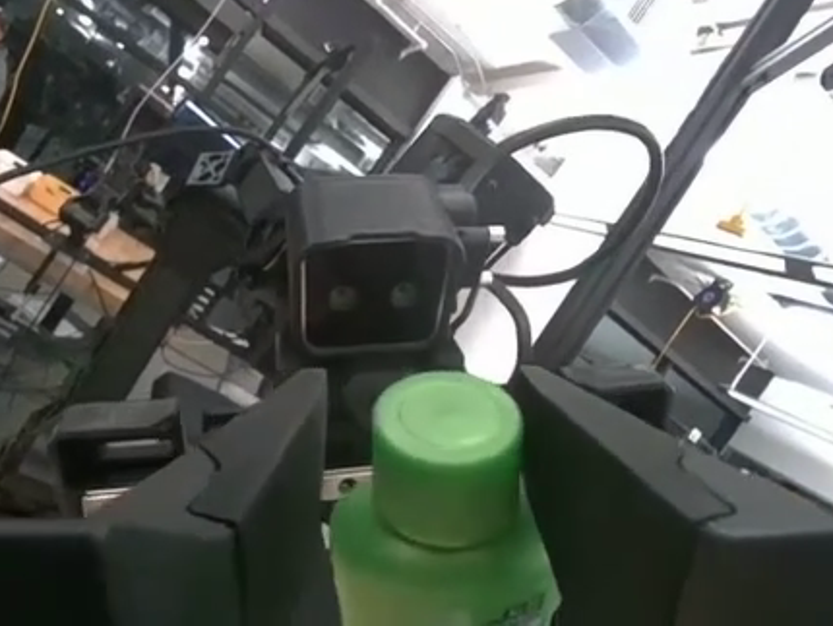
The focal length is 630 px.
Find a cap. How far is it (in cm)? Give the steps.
Location: (446, 483)
Endpoints: (446, 373), (446, 547)
Size in pixels = 547 − 373 = 174 px
Real size ≈ 2.5 cm
Distance = focal length × real size ÷ size in pixels = 630 × 2.5 ÷ 174 = 9.1 cm
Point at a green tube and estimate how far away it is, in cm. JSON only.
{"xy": [440, 564], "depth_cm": 9.1}
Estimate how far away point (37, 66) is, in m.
3.750
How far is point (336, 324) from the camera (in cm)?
19.3
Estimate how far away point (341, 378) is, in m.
0.200
